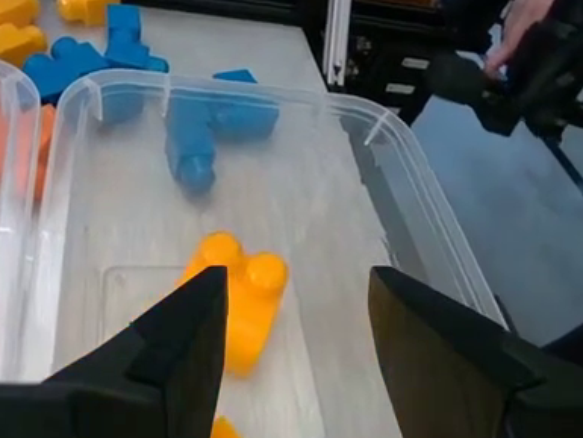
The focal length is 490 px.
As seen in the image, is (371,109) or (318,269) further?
(318,269)

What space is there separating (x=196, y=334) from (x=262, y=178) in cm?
36.8

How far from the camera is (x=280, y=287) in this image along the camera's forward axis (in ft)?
1.007

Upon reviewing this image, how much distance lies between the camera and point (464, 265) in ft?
0.798

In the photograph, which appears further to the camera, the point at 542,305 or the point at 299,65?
the point at 542,305

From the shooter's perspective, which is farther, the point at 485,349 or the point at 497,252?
the point at 497,252

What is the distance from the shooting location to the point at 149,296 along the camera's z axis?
13.13 inches

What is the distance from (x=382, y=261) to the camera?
1.398 ft

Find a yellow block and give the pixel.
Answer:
[238,299]

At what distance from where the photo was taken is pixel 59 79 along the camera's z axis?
0.384m

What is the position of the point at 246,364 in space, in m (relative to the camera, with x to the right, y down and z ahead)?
(-0.029, 0.090, 0.305)

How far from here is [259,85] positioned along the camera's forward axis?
268mm

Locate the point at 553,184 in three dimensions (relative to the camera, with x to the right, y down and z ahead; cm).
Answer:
(100.6, -13.7, 200.3)

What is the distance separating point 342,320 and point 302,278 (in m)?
0.044

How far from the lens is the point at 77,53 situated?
41.1 cm

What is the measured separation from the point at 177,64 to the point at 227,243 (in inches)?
10.63

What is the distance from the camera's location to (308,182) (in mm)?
452

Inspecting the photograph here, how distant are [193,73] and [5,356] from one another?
1.304 ft
